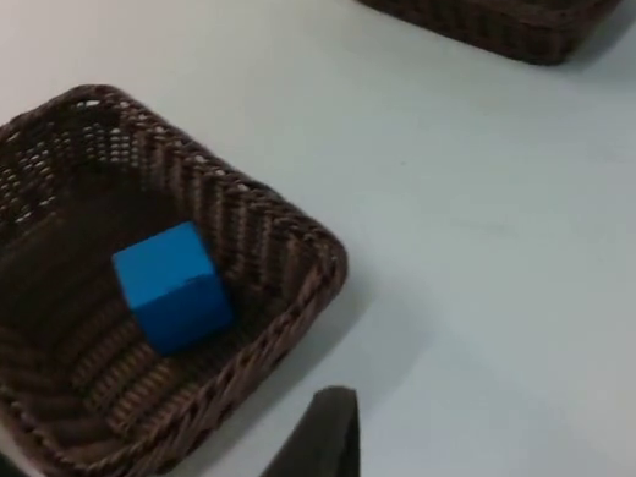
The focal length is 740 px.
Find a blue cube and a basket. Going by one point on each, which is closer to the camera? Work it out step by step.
Blue cube: at (173, 288), depth ≈ 42.6 cm
Basket: at (99, 176), depth ≈ 57.1 cm
Compare the depths: 42.6 < 57.1
Closer: blue cube
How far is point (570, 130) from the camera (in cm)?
57.4
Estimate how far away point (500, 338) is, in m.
0.46
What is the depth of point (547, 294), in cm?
47.5
